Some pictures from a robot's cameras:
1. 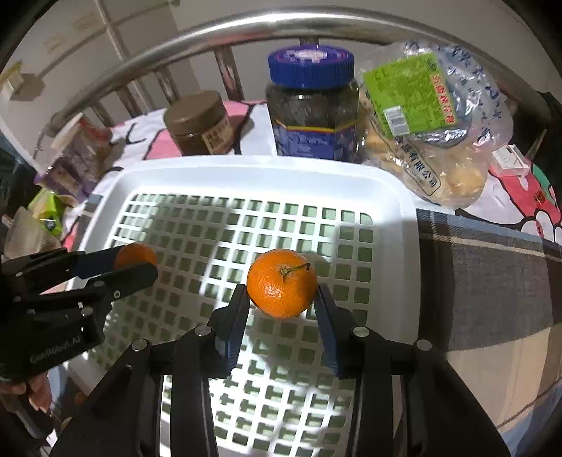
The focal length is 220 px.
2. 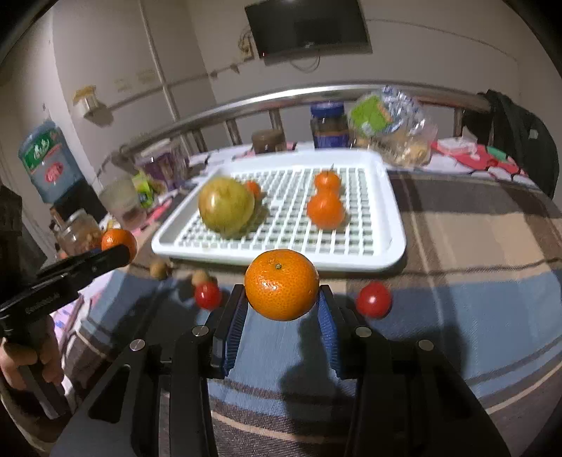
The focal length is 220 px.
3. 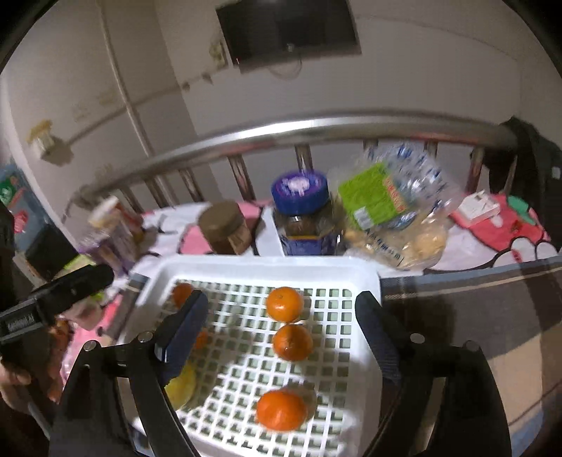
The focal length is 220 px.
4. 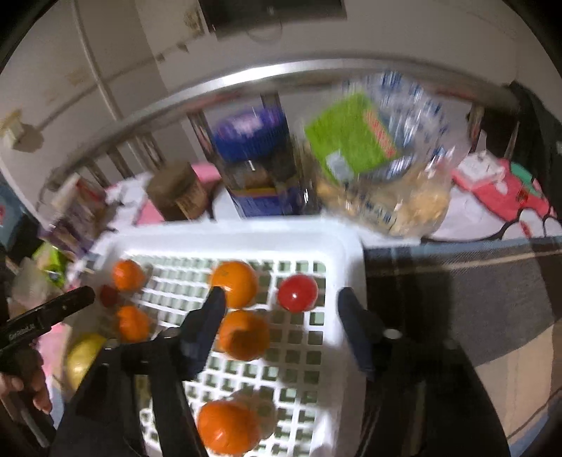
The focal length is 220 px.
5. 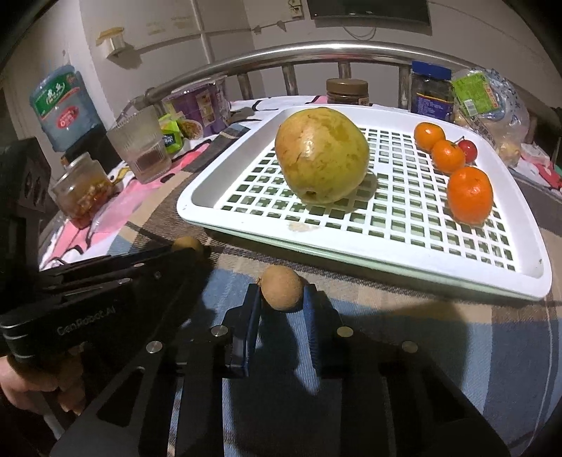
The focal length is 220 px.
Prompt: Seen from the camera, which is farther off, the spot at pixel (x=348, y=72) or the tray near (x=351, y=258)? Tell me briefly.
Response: The spot at pixel (x=348, y=72) is further away.

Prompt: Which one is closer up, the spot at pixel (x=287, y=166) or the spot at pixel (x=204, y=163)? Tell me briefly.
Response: The spot at pixel (x=287, y=166) is nearer.

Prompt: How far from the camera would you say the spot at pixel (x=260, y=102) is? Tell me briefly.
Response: Somewhere near 454mm.

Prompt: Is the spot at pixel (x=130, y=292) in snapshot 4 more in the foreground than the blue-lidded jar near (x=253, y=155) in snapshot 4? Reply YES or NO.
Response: NO

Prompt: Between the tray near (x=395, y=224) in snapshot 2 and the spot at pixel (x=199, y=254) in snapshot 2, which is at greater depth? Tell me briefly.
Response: The spot at pixel (x=199, y=254) in snapshot 2 is more distant.

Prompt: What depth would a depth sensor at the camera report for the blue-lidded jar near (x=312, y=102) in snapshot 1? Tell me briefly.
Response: That's 125mm.

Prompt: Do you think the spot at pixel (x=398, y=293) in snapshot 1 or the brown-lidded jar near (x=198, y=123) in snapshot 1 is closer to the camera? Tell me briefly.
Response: Looks like the spot at pixel (x=398, y=293) in snapshot 1.

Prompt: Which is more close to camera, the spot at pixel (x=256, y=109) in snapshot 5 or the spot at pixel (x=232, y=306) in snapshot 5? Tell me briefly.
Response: It looks like the spot at pixel (x=232, y=306) in snapshot 5 is nearer.

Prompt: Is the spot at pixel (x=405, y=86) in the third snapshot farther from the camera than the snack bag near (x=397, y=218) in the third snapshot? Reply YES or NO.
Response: YES

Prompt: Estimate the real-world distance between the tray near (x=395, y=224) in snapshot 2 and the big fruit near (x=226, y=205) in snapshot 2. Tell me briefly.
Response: 186mm

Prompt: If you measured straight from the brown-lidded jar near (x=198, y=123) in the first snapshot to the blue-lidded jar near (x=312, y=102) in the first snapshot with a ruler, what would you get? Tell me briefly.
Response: It comes to 128mm.

